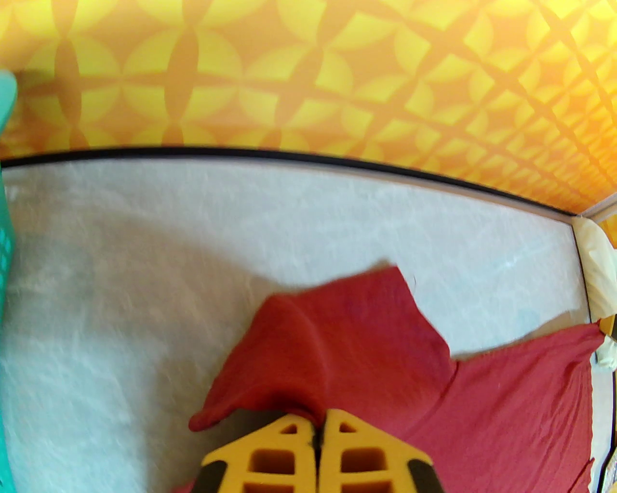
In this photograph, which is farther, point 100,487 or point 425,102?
point 425,102

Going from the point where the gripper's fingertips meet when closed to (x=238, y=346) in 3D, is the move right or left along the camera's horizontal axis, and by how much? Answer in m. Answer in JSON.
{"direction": "left", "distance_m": 0.033}

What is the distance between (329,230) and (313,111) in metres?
0.088

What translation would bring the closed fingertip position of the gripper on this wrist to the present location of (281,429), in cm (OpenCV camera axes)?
(-0.1, -0.1, -1.7)

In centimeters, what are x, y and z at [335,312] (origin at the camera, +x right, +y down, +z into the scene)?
(1.9, 3.8, 21.3)

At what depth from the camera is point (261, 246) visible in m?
0.212

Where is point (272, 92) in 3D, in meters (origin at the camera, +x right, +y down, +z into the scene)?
(-0.022, -0.104, 0.186)

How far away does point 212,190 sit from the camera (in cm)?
21.2

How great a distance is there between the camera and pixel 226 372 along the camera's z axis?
161 millimetres

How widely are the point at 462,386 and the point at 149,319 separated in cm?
24.6

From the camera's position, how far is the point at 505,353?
26.9cm

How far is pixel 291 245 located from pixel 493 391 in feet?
0.768

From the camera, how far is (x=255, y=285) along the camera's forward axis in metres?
0.201

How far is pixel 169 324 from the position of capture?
17.1 centimetres

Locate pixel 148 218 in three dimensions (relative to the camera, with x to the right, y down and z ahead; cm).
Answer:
(-10.1, -2.4, 18.7)

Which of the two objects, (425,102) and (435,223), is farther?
(435,223)

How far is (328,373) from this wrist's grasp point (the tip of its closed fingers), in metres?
0.102

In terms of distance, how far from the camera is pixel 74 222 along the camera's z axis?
16.4cm

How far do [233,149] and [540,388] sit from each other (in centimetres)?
40.9

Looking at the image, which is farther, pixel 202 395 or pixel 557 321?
pixel 557 321

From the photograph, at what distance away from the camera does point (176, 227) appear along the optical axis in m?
0.193

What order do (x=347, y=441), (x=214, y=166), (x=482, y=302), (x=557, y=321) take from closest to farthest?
(x=347, y=441)
(x=214, y=166)
(x=482, y=302)
(x=557, y=321)

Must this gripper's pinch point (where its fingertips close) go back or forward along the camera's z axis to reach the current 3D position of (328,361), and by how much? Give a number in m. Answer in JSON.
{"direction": "forward", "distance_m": 0.101}

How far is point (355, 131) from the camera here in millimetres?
240

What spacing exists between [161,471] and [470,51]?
1.067 ft

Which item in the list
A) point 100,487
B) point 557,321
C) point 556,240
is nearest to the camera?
point 100,487

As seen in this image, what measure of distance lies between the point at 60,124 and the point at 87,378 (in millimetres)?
162
